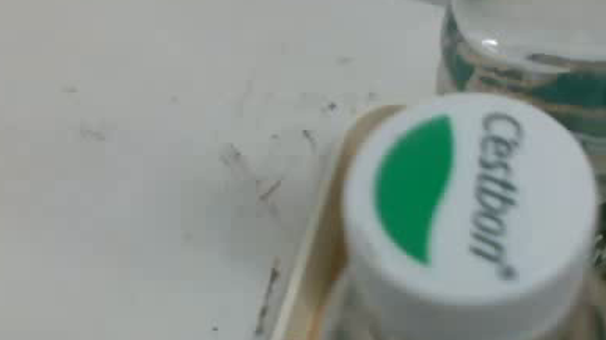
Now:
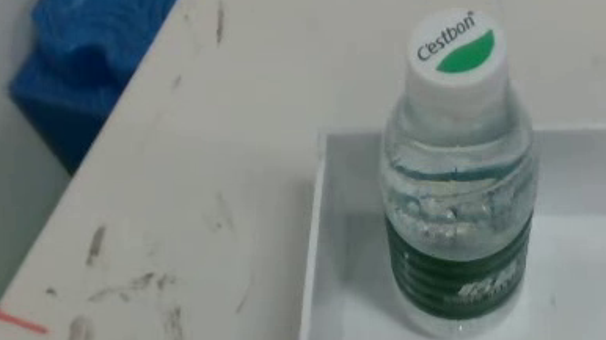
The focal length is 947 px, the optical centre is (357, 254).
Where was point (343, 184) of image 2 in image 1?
out of view
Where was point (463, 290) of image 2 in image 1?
out of view
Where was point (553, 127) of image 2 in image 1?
out of view
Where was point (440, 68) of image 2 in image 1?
out of view
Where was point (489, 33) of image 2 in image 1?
out of view
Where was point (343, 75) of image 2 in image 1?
out of view
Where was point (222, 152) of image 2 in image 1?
out of view
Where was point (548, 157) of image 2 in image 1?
out of view
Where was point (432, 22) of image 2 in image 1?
out of view
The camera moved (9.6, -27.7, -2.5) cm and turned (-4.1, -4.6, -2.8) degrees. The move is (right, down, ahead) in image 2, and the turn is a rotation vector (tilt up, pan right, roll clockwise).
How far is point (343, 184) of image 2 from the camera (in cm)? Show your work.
In image 1: out of view, so can't triangulate
Depth ≈ 44.7 cm
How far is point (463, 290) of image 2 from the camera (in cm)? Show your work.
In image 1: out of view, so can't triangulate
Depth ≈ 38.0 cm
